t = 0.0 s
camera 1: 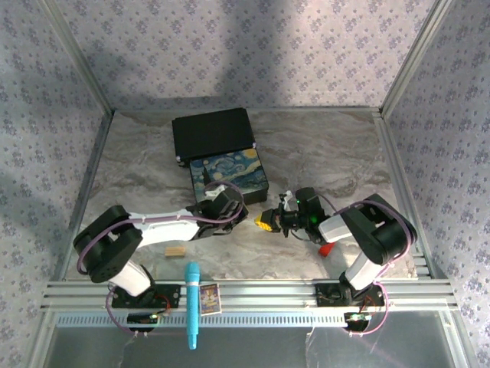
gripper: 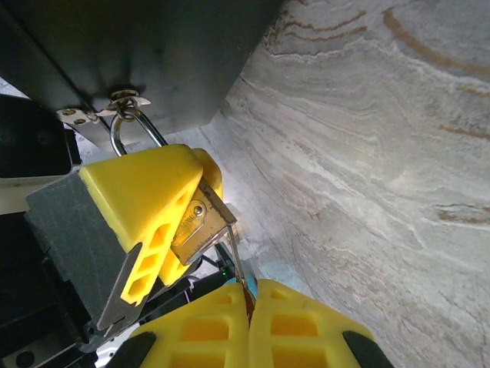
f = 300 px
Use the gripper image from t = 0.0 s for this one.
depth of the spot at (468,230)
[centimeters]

~6.9 cm

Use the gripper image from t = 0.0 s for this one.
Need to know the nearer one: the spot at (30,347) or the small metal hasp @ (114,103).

The spot at (30,347)

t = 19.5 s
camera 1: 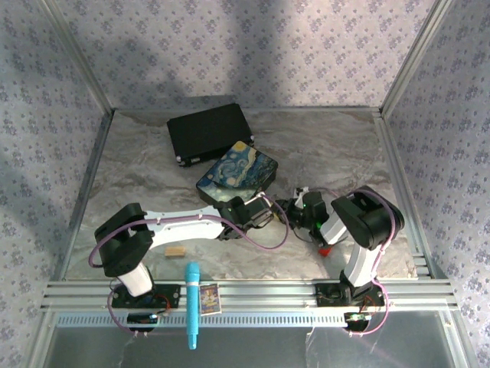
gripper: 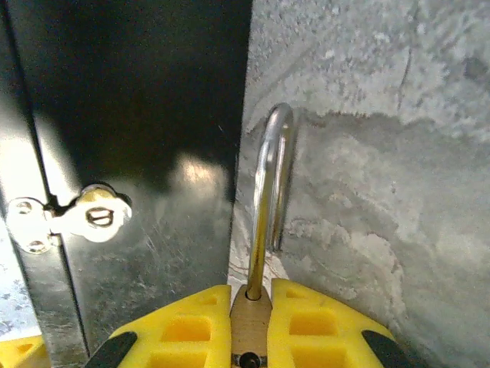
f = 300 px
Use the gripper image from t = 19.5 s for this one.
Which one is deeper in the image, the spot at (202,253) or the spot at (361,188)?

The spot at (202,253)

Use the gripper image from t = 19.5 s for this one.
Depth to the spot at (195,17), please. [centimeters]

~9.7 cm

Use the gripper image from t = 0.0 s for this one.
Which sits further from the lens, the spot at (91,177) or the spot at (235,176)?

The spot at (235,176)

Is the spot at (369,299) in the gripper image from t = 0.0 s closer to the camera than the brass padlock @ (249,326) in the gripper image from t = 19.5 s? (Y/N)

N

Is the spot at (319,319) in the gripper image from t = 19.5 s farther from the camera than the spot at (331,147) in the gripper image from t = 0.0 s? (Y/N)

N

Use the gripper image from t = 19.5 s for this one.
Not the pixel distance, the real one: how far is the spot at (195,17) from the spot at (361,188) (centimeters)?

~7.5 cm

